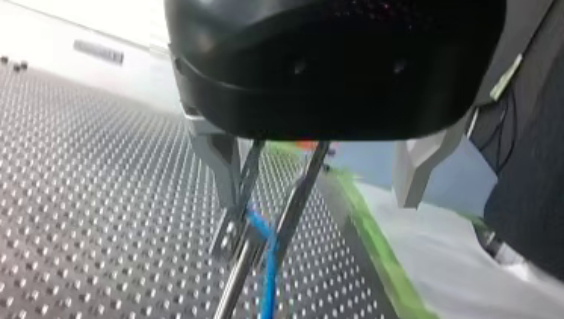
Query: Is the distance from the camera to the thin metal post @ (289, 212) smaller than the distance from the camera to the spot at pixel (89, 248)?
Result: Yes
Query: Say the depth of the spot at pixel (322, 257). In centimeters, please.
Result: 47.8
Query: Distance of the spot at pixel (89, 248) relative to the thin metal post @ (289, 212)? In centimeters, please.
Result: 22.2
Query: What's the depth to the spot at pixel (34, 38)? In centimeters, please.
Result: 115.3
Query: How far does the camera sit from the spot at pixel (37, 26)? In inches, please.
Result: 45.2
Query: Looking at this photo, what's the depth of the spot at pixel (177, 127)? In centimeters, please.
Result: 73.8
